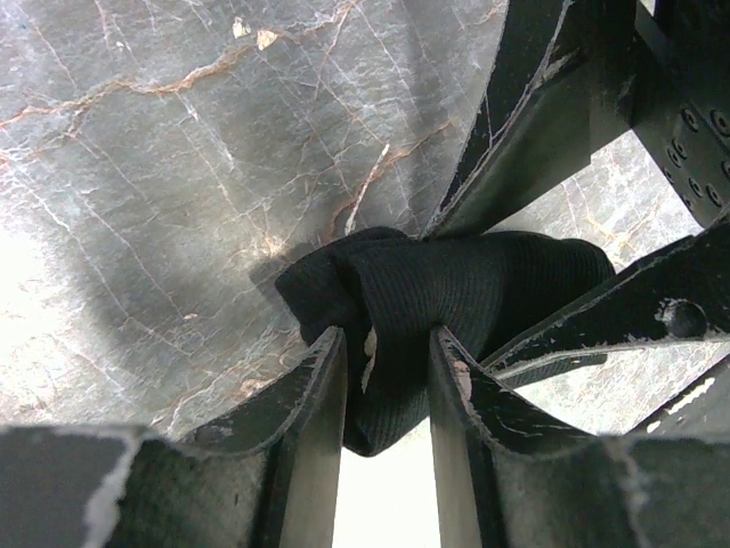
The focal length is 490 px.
the small black ribbed underwear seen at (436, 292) left/right of gripper	right
